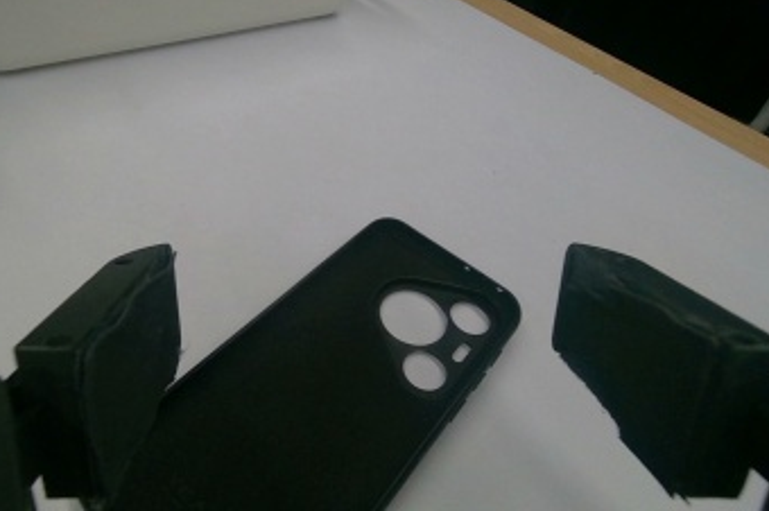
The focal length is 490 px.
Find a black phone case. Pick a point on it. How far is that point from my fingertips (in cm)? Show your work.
Where the fingertips would meet: at (361, 268), depth ≈ 11.2 cm
Black phone case: at (297, 426), depth ≈ 17.2 cm
Ahead = object depth - fingertip depth = 17.2 - 11.2 = 6.0 cm
Right of the fingertips ≈ -1.8 cm
Down from the fingertips ≈ 5.9 cm
Distance = sqrt(ahead^2 + right^2 + down^2) = sqrt(6.0^2 + (-1.8)^2 + 5.9^2) = 8.6 cm
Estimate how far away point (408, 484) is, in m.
0.165
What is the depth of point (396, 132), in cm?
30.1
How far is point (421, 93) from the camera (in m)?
0.334
